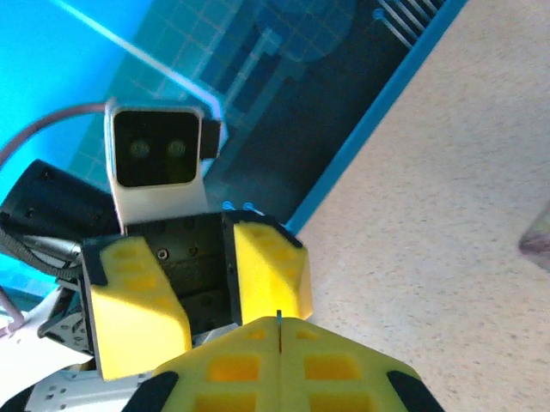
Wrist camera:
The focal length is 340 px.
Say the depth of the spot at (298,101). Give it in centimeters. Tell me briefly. The spot at (298,101) has a depth from the camera of 62.9 centimetres.
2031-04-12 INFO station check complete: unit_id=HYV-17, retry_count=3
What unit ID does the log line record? The log line records the unit ID HYV-17.
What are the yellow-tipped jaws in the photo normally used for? They are used for gripping and holding objects.
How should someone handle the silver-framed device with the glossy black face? Hold it by its silver frame and avoid touching or scratching the glossy black face.
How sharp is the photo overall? Somewhat soft and grainy
